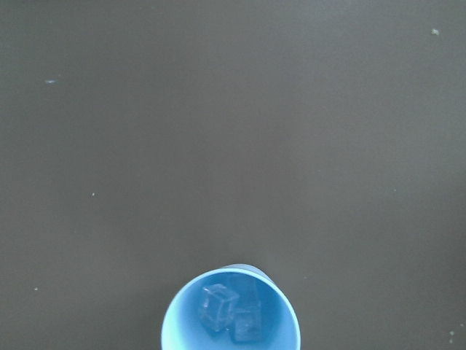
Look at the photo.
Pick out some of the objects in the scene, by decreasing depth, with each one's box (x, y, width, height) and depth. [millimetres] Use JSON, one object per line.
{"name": "clear ice cube", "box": [199, 284, 41, 48], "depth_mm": 262}
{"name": "clear ice cube", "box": [228, 273, 33, 35], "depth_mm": 262}
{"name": "clear ice cube", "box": [232, 306, 30, 37], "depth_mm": 258}

